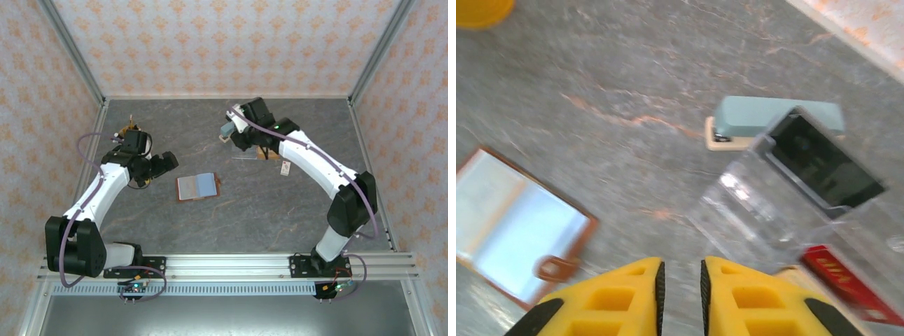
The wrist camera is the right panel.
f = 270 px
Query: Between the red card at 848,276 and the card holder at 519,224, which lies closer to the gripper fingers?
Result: red card
